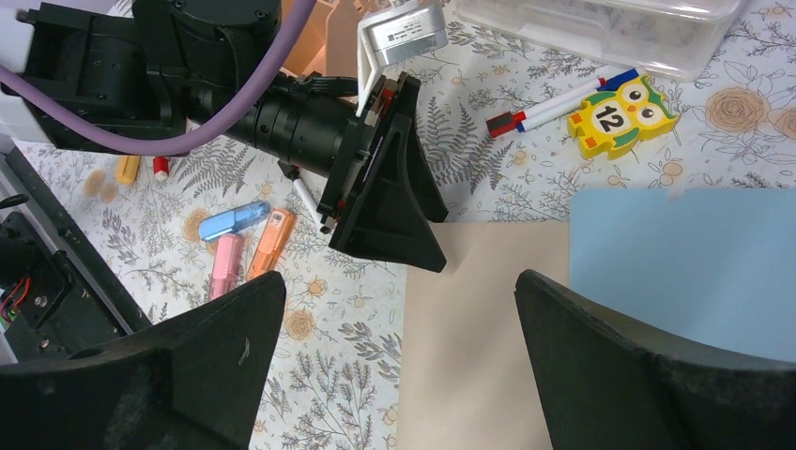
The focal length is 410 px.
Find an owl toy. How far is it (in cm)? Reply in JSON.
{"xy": [622, 117], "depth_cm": 32.1}
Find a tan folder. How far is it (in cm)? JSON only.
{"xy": [468, 397], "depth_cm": 30.6}
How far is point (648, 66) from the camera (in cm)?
33.7
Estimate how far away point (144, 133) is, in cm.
23.8
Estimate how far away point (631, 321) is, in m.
0.095
